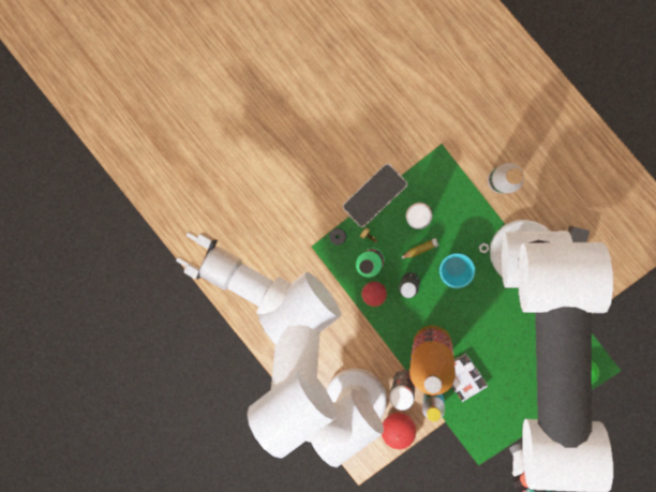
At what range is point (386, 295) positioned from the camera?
1375 millimetres

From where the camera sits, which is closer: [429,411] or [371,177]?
[429,411]

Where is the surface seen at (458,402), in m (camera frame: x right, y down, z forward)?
(0.303, 0.363, 1.399)

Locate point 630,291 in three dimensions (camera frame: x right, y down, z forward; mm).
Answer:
(955, 142, 1893)

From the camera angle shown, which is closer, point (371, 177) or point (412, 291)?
point (412, 291)

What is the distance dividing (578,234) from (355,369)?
584 millimetres

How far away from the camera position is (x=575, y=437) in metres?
0.936

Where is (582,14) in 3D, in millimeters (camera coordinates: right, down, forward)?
(788, -716, 1854)

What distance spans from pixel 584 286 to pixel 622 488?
55.52 inches

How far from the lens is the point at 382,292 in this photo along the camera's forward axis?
1361mm

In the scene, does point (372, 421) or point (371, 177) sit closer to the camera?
point (372, 421)

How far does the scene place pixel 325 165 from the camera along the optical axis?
140.8cm

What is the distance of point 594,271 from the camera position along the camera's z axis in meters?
0.877

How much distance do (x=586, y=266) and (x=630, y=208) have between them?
1.693 feet

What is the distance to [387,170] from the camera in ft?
4.516

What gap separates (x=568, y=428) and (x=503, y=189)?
47.8 cm

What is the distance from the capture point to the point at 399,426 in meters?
1.356

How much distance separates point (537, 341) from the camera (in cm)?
95.2

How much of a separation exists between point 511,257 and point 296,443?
519mm

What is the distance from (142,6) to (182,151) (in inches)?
14.23

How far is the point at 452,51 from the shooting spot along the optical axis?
1.340 m
